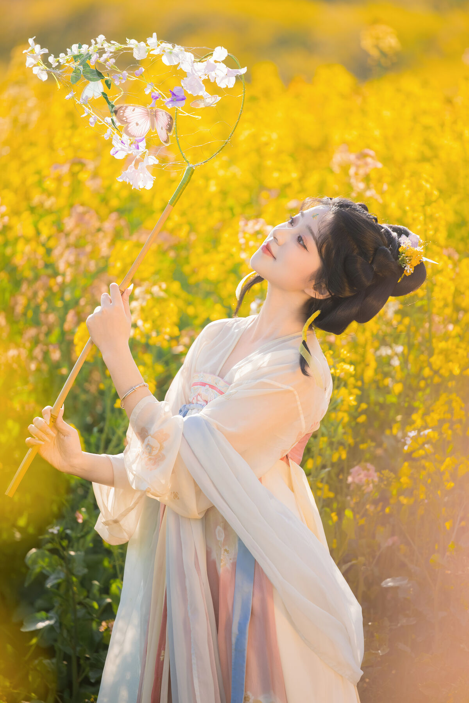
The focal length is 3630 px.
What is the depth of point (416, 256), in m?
6.795
